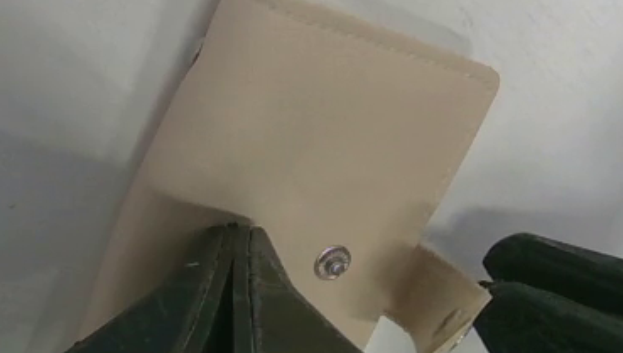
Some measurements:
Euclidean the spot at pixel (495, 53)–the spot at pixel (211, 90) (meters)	0.079
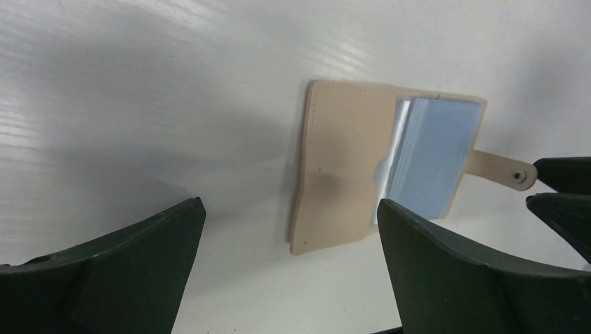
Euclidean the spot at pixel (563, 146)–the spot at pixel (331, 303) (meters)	0.322
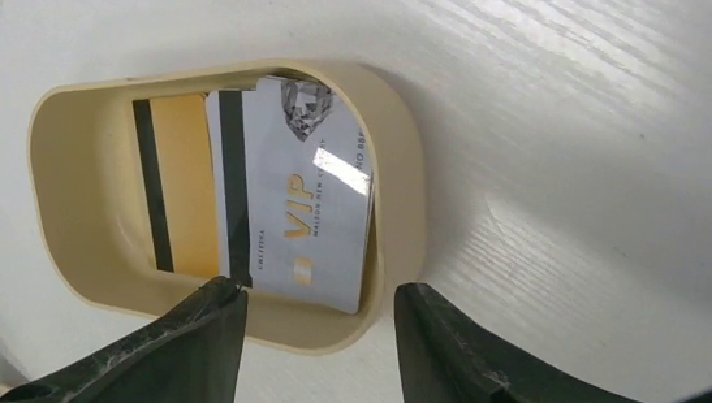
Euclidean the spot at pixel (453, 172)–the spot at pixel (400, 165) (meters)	0.024
